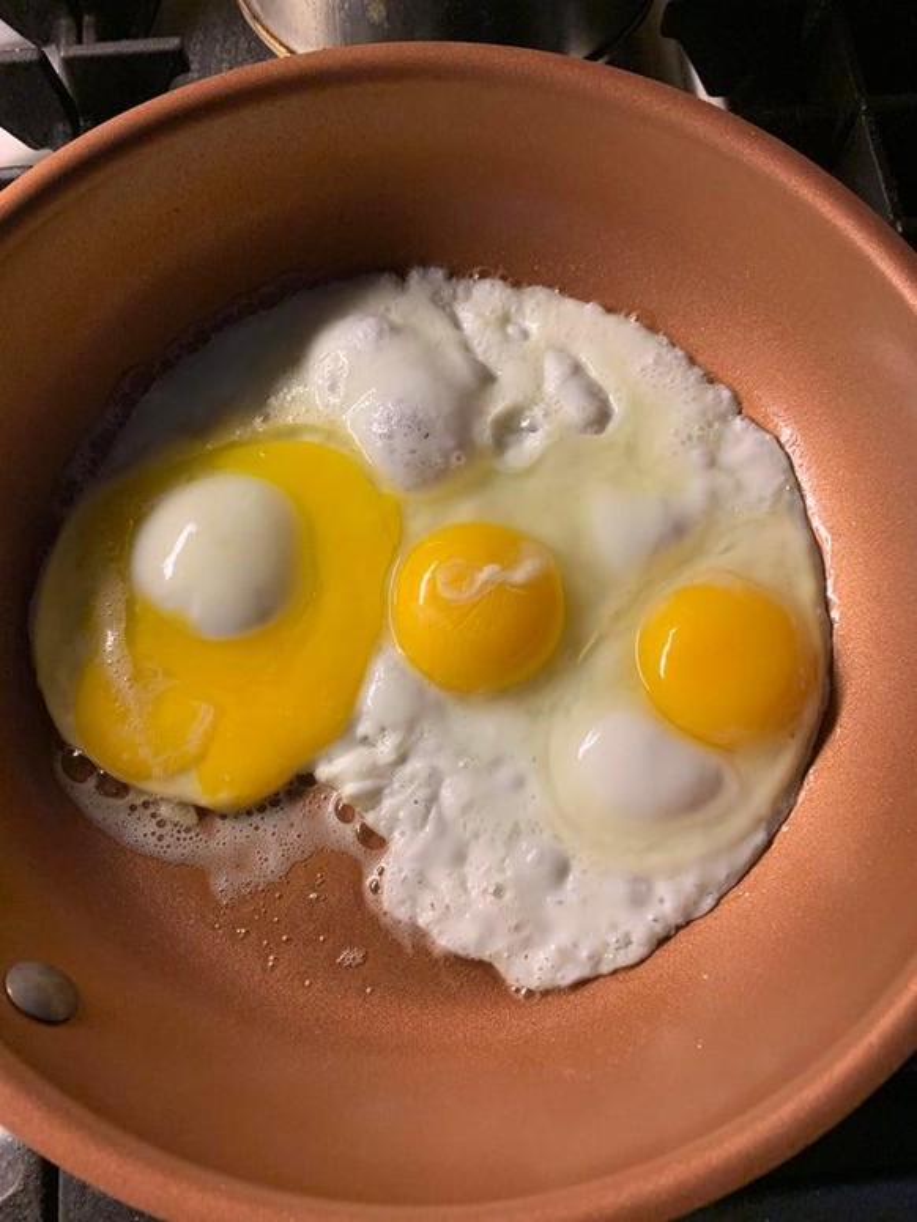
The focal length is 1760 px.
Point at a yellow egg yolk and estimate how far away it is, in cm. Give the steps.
Position in the image: (204, 679)
Endpoints: (68, 739), (393, 499)
Span in pixels = √((393 − 68)² + (739 − 499)²) = 404 px
Actual span ≈ 8.6 cm
Depth = focal length × actual span / span in pixels = 1760 × 8.6 / 404 = 37.5 cm
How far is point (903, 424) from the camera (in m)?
0.367
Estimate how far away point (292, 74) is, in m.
0.359
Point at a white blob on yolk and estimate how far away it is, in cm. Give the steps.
Position in the image: (218, 555)
Endpoints: (134, 588), (295, 523)
Span in pixels = √((295 − 134)² + (588 − 523)²) = 174 px
Actual span ≈ 3.7 cm
Depth = focal length × actual span / span in pixels = 1760 × 3.7 / 174 = 37.4 cm
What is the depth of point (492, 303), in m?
0.398
